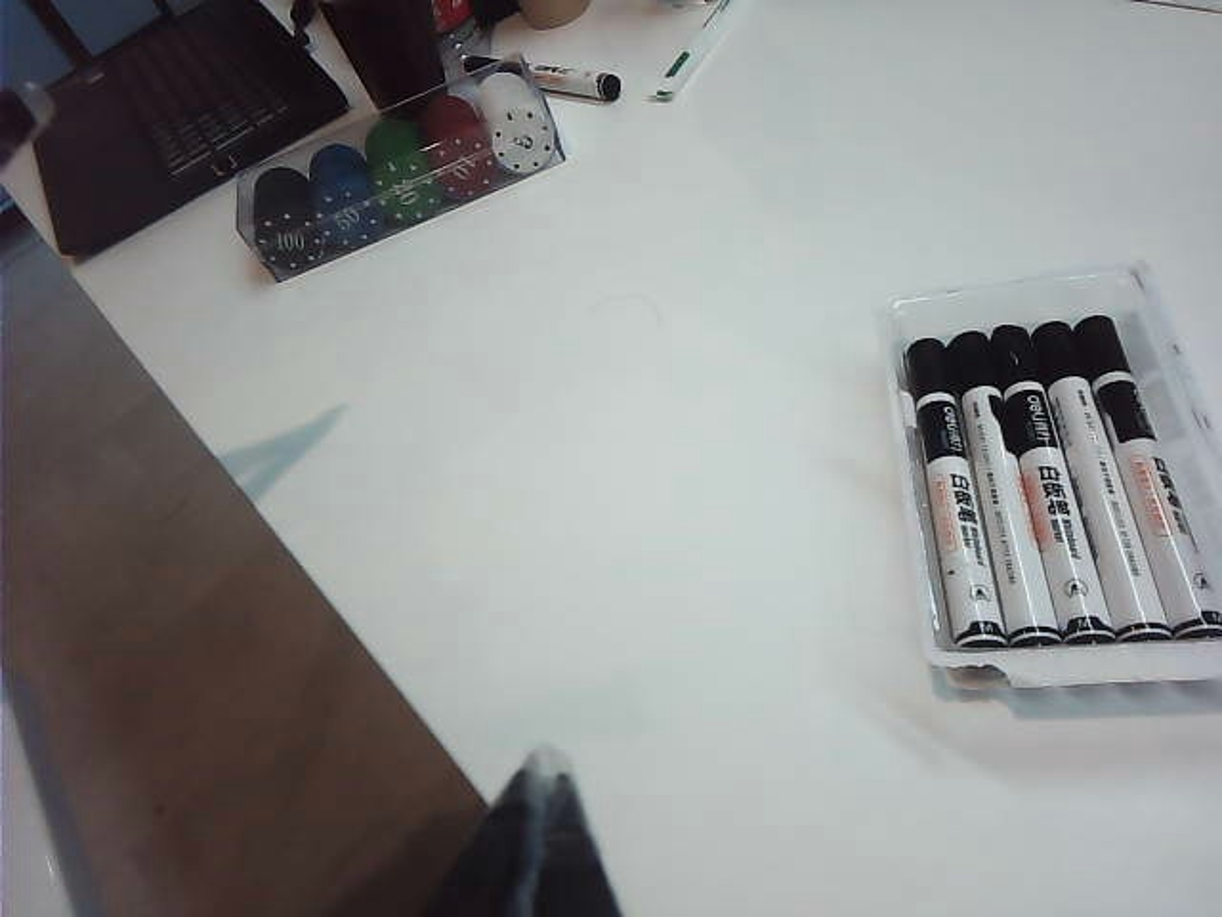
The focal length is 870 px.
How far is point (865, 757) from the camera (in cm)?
27.9
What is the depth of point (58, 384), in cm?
202.5
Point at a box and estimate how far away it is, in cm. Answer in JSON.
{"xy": [363, 182], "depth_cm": 54.0}
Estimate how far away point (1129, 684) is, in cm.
27.2
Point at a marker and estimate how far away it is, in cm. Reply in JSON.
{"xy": [1180, 577], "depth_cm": 27.1}
